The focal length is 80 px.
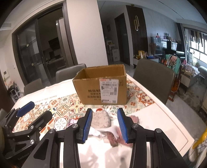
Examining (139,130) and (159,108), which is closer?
(139,130)

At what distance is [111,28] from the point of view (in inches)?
129.32

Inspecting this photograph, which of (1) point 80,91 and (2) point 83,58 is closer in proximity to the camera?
(1) point 80,91

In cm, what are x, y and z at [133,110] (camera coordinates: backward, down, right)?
(-32.7, 11.6, 13.4)

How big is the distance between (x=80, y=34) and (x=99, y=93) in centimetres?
138.2

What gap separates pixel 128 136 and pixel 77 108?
1.237 feet

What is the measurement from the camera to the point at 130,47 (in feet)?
8.169

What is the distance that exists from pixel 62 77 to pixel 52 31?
3.401m

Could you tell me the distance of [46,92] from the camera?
25.11 inches

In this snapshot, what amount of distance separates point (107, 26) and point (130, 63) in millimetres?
2425

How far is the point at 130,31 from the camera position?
6.924 feet

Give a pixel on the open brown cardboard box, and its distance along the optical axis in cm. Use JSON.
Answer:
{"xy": [100, 87], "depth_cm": 33.5}

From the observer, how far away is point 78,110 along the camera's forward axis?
1.263ft

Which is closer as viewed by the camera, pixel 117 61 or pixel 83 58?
pixel 83 58

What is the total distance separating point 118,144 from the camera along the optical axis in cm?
21.0

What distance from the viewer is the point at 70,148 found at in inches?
1.78

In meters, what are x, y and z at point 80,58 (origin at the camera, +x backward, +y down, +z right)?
(-1.472, -0.505, -0.449)

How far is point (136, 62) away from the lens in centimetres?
238.1
